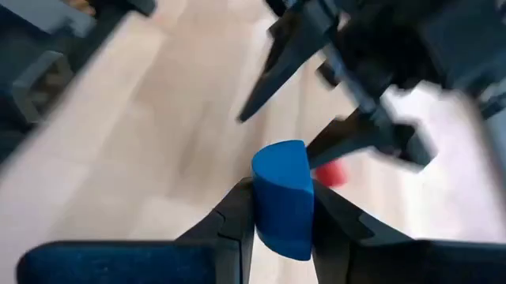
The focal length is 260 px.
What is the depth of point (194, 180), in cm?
23.7
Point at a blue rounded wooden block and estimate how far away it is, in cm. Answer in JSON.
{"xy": [280, 165], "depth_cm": 9.3}
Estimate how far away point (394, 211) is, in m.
0.351
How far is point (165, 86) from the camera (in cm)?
26.4
